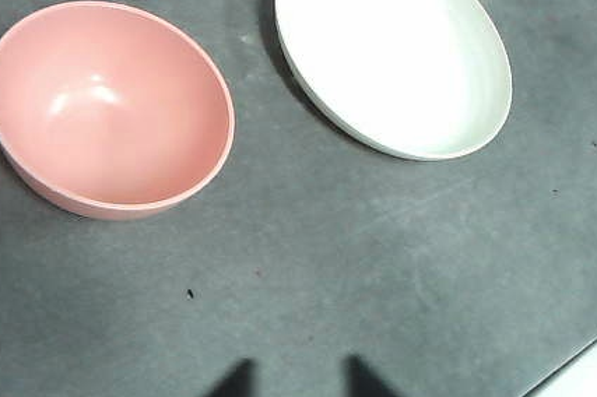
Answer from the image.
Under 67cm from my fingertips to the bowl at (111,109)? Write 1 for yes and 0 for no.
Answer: 1
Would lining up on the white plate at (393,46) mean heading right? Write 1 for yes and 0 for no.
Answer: 1
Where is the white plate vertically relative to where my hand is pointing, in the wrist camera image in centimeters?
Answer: A correction of 2.6cm up.
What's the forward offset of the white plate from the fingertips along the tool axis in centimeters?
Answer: Around 40.9cm forward.
